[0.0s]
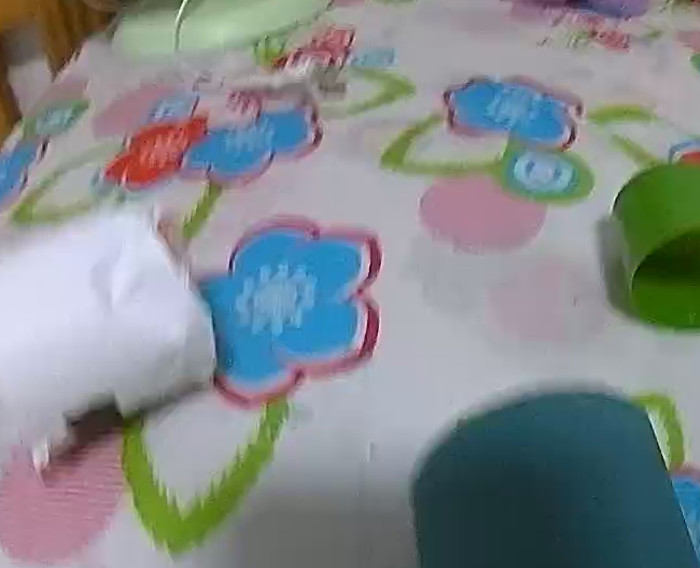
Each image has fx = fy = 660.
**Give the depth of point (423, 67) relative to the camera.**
about 398 mm

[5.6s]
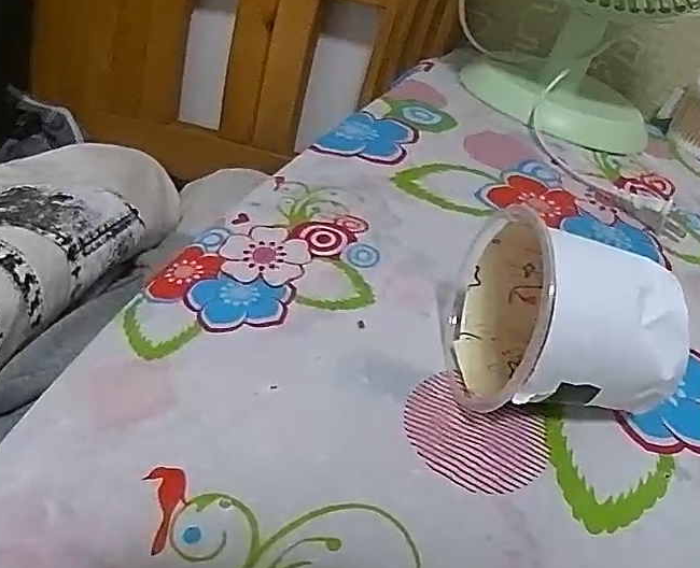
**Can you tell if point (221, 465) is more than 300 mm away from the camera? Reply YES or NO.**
NO

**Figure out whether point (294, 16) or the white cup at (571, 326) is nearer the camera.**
the white cup at (571, 326)

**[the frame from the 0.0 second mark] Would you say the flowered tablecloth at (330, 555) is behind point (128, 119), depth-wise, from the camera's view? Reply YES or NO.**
NO

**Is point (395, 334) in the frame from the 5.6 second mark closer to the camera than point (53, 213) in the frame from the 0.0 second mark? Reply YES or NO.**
YES

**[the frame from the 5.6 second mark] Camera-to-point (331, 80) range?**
about 723 mm

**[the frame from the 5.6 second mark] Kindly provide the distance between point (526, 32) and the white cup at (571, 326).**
about 508 mm

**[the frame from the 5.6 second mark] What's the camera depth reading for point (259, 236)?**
about 311 mm

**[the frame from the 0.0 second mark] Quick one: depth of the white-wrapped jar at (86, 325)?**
about 183 mm

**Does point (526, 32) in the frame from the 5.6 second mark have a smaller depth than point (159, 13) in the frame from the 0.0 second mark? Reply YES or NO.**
NO

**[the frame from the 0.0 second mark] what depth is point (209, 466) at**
about 206 mm

